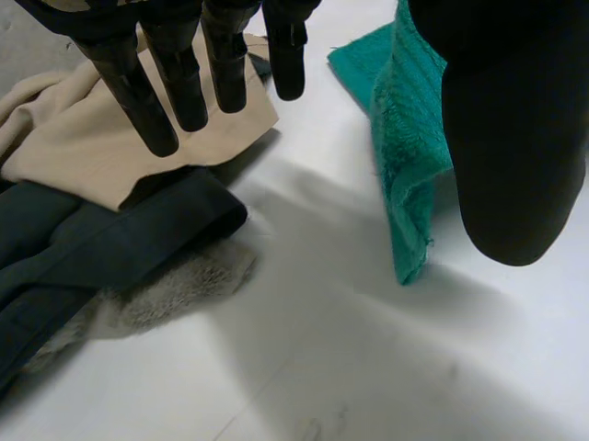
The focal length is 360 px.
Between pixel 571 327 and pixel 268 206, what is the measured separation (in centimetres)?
14.9

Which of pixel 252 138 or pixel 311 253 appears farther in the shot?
pixel 252 138

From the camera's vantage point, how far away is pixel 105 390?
17.5cm

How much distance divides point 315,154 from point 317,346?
123 millimetres

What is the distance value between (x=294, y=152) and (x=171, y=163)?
77 millimetres

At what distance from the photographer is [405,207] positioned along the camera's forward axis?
156 mm

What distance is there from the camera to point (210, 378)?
0.157 m

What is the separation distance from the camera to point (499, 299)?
13.2 cm

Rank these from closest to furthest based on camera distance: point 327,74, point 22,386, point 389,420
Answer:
point 389,420 → point 22,386 → point 327,74

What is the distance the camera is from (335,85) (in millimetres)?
271

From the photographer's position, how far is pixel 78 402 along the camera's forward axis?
0.582ft

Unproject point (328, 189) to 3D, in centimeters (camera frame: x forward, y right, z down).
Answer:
(20.3, 1.8, -1.9)

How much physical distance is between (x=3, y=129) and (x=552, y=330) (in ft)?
1.134

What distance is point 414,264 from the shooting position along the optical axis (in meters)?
0.144

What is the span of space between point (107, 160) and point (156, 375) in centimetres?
12.5

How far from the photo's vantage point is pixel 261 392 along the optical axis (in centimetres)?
14.5

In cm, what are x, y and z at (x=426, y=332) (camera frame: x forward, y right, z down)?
(13.4, 4.9, 4.1)

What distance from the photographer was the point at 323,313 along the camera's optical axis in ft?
0.510

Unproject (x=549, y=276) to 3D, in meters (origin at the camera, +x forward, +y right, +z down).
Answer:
(0.131, 0.093, 0.019)

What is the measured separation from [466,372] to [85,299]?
0.186 metres

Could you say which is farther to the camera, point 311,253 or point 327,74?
point 327,74

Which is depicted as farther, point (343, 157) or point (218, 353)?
point (343, 157)

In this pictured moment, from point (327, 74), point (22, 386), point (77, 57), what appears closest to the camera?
point (22, 386)
